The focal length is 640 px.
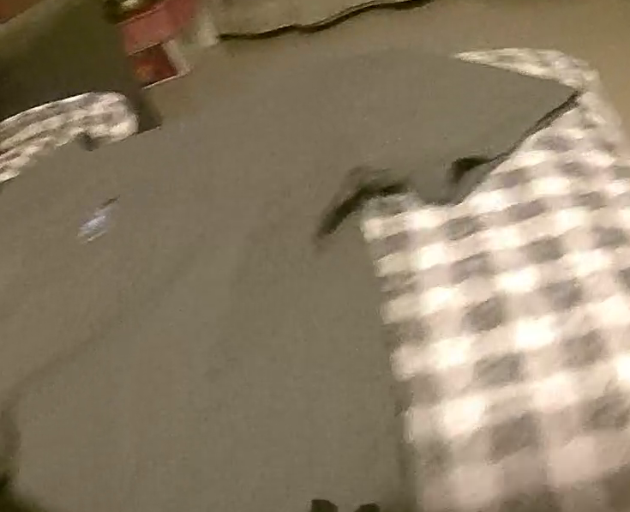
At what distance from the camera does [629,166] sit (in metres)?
0.32

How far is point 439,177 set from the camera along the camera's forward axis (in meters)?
0.31

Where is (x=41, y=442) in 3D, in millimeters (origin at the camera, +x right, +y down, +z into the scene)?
(-135, 86, 281)

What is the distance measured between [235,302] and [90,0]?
0.70m

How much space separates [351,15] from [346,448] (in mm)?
1867

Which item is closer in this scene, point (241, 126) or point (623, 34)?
point (241, 126)

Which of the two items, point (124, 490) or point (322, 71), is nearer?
point (124, 490)

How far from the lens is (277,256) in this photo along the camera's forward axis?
32.6cm

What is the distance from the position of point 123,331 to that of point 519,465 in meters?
0.22

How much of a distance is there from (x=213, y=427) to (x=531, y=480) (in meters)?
0.13

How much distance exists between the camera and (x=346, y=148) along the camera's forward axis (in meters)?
0.38

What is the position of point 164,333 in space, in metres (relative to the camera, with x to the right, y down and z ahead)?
(-0.076, 0.037, 0.313)

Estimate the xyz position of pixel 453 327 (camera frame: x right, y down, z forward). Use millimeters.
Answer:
(56, 28, 254)

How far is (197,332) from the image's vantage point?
304 millimetres

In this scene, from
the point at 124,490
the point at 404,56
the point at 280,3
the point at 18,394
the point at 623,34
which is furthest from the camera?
the point at 280,3

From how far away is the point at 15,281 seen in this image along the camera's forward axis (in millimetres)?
419

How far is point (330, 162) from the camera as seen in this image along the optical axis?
37.4cm

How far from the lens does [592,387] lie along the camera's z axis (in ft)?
0.68

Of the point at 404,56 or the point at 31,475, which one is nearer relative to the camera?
the point at 31,475

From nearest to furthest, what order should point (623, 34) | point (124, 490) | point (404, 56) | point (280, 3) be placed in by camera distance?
point (124, 490)
point (404, 56)
point (623, 34)
point (280, 3)

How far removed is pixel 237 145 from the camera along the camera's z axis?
448 millimetres

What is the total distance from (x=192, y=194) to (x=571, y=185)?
236mm

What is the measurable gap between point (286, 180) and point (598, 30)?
4.214 ft
